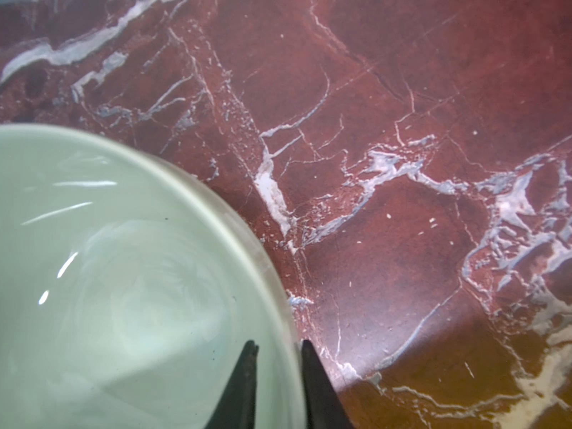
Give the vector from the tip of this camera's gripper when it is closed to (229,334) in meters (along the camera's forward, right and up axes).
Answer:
(0.030, -0.025, -0.007)

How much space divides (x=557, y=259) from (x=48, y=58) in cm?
29.2

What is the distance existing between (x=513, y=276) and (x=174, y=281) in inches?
6.82

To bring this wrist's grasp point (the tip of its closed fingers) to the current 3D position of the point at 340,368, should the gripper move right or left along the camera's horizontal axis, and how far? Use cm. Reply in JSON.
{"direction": "right", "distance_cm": 3.4}

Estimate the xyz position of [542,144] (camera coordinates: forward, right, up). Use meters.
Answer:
(0.124, 0.127, 0.032)

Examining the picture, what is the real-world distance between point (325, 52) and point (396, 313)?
13.3 cm

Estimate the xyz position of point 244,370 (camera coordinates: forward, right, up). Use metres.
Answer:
(0.076, -0.013, -0.046)

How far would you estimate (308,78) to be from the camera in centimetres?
12.8

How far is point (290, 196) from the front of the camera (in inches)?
5.11

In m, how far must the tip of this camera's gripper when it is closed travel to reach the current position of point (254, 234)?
0.06

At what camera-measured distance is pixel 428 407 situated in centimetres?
13.0

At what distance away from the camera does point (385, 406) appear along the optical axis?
0.13m

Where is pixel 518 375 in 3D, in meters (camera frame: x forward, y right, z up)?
(0.127, 0.119, -0.077)

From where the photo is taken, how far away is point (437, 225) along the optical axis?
0.13m

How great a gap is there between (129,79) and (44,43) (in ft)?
0.18

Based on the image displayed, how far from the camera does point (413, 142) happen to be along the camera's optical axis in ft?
0.41

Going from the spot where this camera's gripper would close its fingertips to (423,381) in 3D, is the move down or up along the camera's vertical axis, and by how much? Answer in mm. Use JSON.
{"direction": "down", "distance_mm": 31}

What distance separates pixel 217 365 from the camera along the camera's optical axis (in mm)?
125

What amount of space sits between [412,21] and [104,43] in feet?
0.55

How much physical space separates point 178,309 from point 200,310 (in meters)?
0.01

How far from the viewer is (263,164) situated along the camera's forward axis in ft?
0.43

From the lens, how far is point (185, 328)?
126 millimetres
